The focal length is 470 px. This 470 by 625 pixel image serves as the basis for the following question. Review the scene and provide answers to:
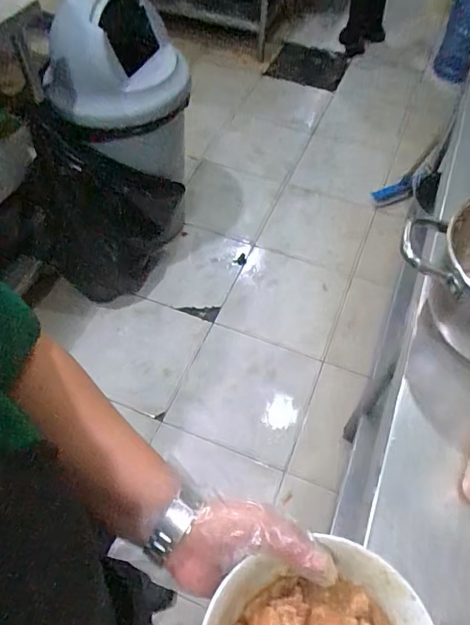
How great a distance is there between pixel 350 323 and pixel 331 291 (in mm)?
178

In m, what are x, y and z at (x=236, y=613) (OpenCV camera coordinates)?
(0.001, 0.239, 0.361)

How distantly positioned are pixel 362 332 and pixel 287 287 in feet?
1.132

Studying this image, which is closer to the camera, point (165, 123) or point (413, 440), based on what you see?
point (413, 440)

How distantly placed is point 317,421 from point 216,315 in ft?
1.821

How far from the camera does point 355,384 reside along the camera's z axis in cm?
161.0

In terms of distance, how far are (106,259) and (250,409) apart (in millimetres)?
842

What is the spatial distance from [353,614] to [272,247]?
1.830 m

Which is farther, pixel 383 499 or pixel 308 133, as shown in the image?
pixel 308 133

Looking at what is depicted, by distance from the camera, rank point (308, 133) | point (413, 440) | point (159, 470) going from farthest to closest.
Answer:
point (308, 133)
point (413, 440)
point (159, 470)

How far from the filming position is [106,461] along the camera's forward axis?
367 millimetres

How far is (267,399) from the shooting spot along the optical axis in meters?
1.612

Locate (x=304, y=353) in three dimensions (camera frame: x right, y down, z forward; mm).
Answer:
(253, 152, 1698)

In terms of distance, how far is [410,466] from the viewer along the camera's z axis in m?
0.493

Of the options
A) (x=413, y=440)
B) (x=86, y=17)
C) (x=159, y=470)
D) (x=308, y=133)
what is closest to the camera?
(x=159, y=470)

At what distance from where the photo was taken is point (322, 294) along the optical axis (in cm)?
187.2

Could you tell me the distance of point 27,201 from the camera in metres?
1.740

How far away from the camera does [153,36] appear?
1.790m

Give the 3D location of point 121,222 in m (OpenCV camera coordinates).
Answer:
(-0.451, -0.357, 1.865)

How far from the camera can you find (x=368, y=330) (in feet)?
5.610

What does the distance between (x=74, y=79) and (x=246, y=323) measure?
109.2cm

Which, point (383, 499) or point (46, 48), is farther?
point (46, 48)

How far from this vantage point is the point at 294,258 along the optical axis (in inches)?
78.42
